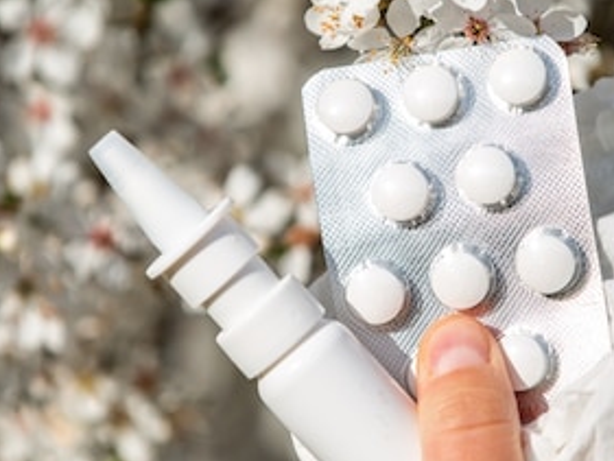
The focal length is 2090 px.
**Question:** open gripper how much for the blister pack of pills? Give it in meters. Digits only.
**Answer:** 0.068

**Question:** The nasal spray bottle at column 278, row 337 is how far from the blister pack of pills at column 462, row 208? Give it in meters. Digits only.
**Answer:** 0.062

